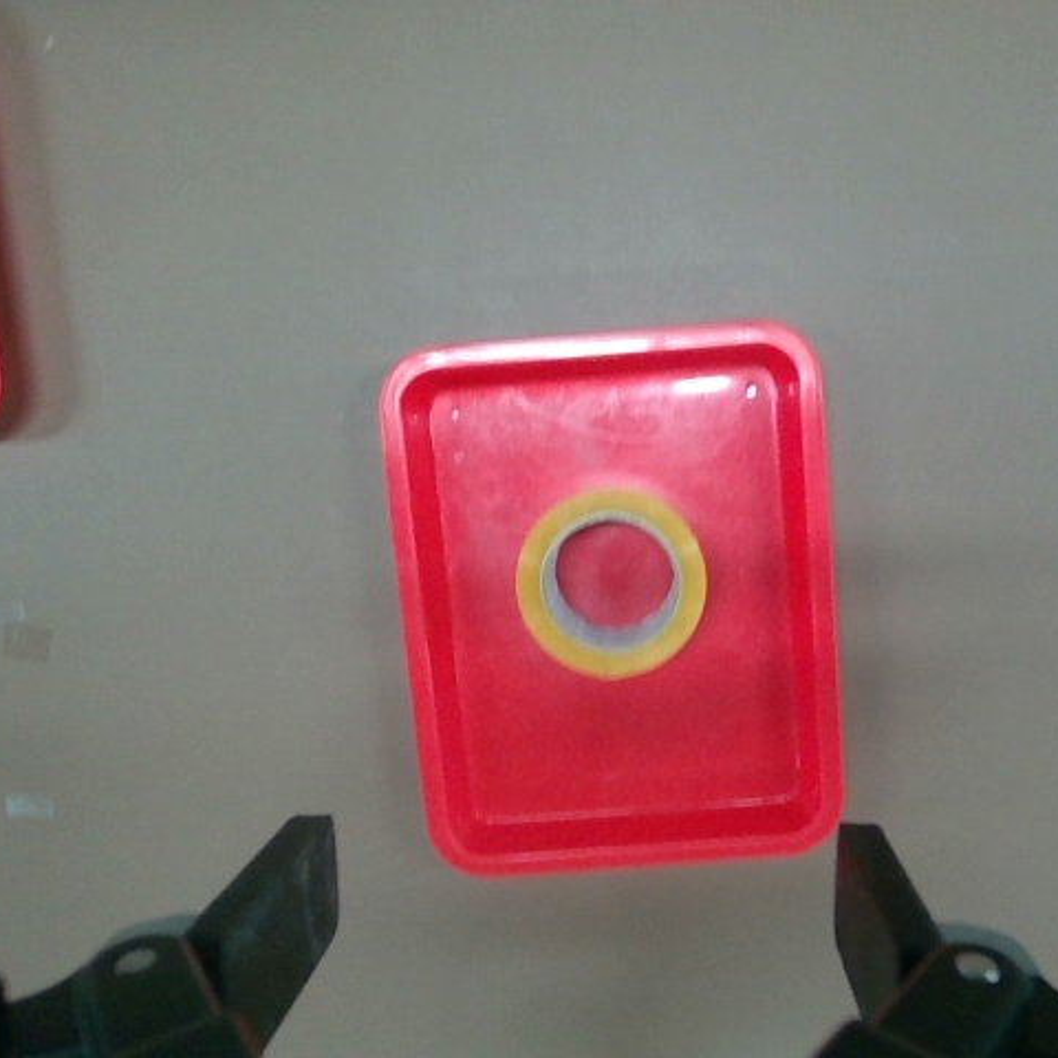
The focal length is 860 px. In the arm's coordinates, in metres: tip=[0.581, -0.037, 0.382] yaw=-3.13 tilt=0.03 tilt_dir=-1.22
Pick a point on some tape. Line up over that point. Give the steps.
Tape: pixel (541, 578)
Going straight down, the gripper lands at: (635, 575)
Error right in the image ≈ -0.054 m
Error up in the image ≈ 0.006 m
Image right, in the arm's axes = (cos(yaw), sin(yaw)) = (cos(-3.13), sin(-3.13)) = (-1.000, -0.012)
Image up, in the arm's axes = (-sin(yaw), cos(yaw)) = (0.012, -1.000)
Move = error right · image right + error up · image up = -0.054 · (-1.000, -0.012) + 0.006 · (0.012, -1.000) = (0.054, -0.005) m
Target = tip + move = (0.581, -0.037) + (0.054, -0.005) = (0.635, -0.042) m
Length of the move = √(0.054² + (-0.005)²) = 0.054 m
Already lined up (within 0.02 m)? 0.054 ≥ 0.02, so no
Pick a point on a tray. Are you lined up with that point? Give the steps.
Tray: pixel (472, 752)
Going straight down, the gripper lands at: (635, 575)
Error right in the image ≈ -0.109 m
Error up in the image ≈ -0.116 m
Image right, in the arm's axes = (cos(yaw), sin(yaw)) = (cos(-3.13), sin(-3.13)) = (-1.000, -0.012)
Image up, in the arm's axes = (-sin(yaw), cos(yaw)) = (0.012, -1.000)
Move = error right · image right + error up · image up = -0.109 · (-1.000, -0.012) + (-0.116) · (0.012, -1.000) = (0.108, 0.117) m
Target = tip + move = (0.581, -0.037) + (0.108, 0.117) = (0.689, 0.080) m
Length of the move = √(0.108² + 0.117²) = 0.159 m
Lined up (within 0.02 m)? 0.159 ≥ 0.02, so no
